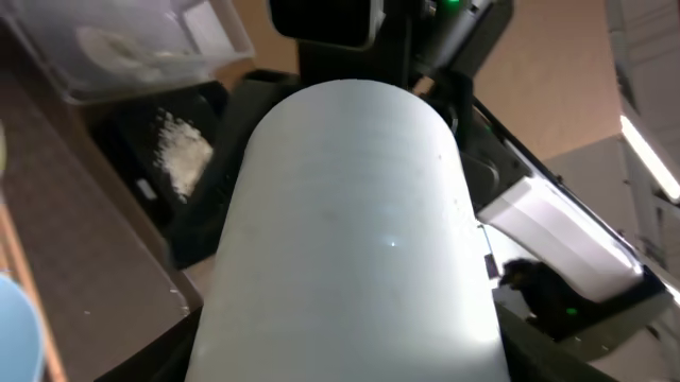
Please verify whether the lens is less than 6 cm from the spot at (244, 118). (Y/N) N
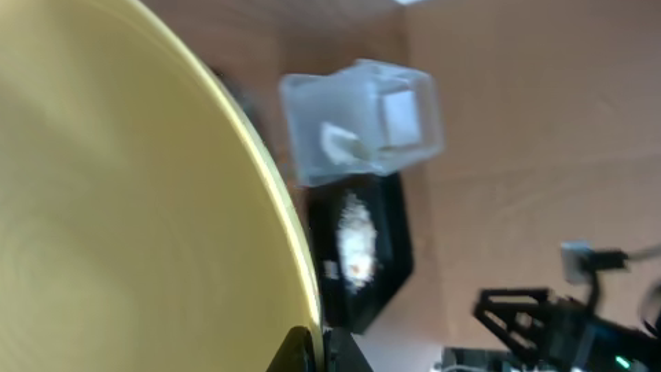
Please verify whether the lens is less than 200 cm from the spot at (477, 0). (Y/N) Y
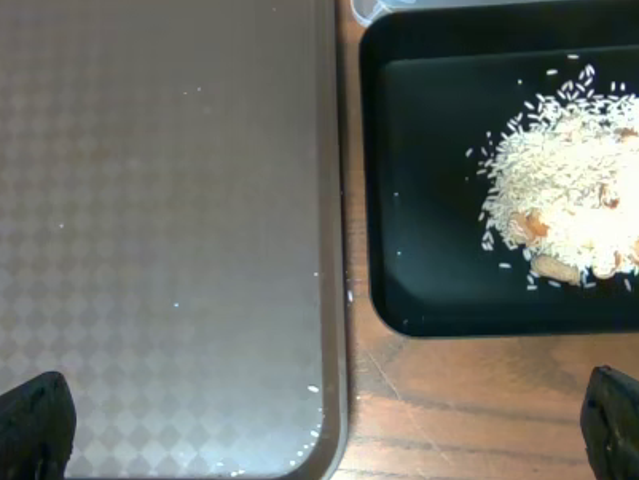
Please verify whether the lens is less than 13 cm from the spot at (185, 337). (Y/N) N
